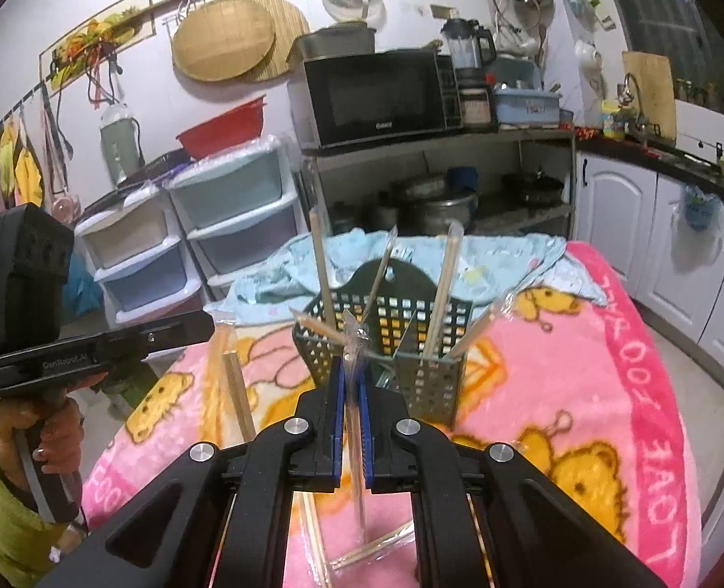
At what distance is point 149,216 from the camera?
0.68m

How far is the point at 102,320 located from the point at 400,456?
4.935ft

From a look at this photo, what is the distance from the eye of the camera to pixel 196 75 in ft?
2.39

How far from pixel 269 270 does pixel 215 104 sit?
72.4cm

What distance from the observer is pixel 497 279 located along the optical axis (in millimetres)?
475

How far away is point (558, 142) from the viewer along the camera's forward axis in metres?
1.06

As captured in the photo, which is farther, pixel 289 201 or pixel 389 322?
pixel 289 201

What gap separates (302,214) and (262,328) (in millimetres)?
462

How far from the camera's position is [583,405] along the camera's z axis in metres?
0.26

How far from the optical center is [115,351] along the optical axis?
11.1 cm

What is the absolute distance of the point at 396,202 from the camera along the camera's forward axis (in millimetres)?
1077

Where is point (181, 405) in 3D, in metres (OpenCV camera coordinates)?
(-0.275, 0.173, 0.382)

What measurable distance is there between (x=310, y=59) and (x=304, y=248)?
0.51 m

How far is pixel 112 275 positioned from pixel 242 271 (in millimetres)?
434

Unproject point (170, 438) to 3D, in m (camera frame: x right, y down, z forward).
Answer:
(-0.267, 0.206, 0.328)

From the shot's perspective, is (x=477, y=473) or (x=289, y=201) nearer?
(x=477, y=473)

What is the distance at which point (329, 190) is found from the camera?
1.14 meters

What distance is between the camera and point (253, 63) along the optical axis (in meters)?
0.78

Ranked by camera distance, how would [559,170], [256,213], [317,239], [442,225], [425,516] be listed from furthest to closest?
[559,170]
[442,225]
[256,213]
[317,239]
[425,516]

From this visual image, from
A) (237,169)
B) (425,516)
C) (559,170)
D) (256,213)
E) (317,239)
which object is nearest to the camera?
(425,516)

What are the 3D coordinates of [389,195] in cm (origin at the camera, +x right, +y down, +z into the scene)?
(10.6, -37.4, 110.6)

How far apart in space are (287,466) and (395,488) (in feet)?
0.09

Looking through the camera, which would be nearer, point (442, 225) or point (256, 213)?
point (256, 213)
